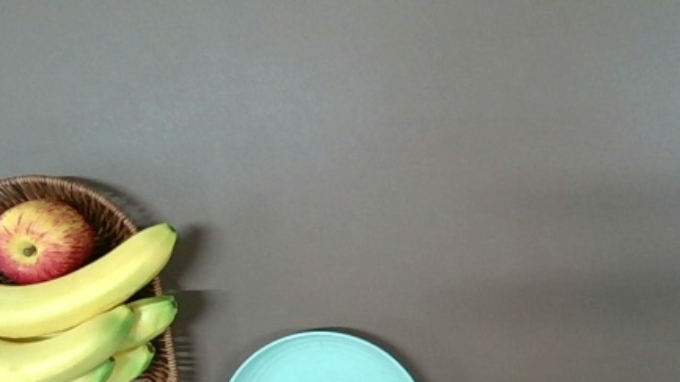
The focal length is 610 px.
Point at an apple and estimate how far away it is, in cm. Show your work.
Location: (40, 238)
Endpoints: (24, 201), (54, 277)
Apparent size = sqrt((54 - 24)**2 + (277 - 201)**2) = 82 px
Actual size ~ 6.6 cm
Distance from the camera = focal length * actual size / apparent size = 610 * 6.6 / 82 = 49.1 cm
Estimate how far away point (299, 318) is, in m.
0.574
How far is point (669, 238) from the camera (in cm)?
55.5
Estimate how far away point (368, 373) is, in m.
0.578
